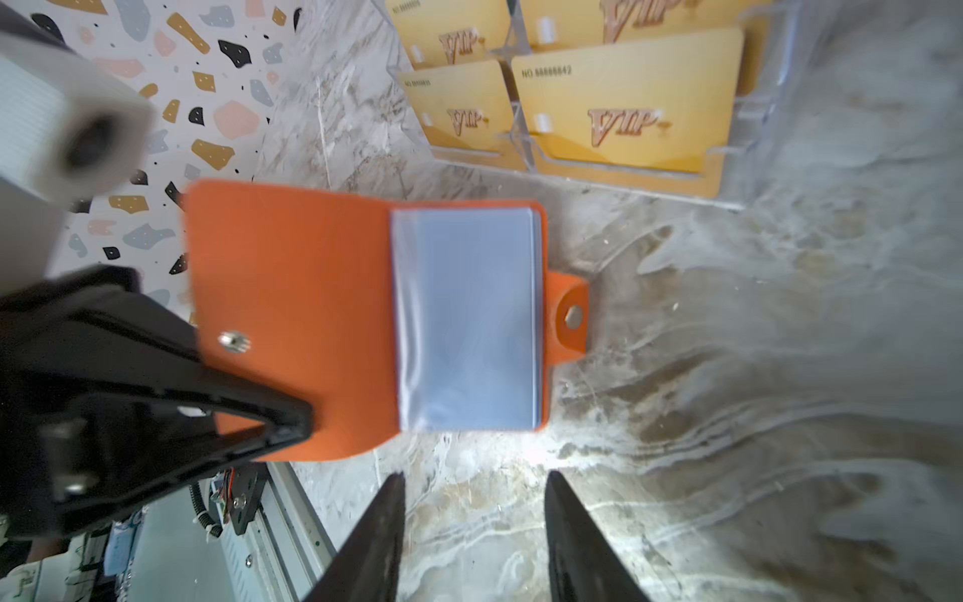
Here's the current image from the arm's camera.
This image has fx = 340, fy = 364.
Input: Determine where the gold credit card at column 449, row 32 lies with respect to the gripper's fingertips, reporting x, y, z in m with camera axes x right, y down, z forward.
Output: (-0.012, -0.178, 0.078)
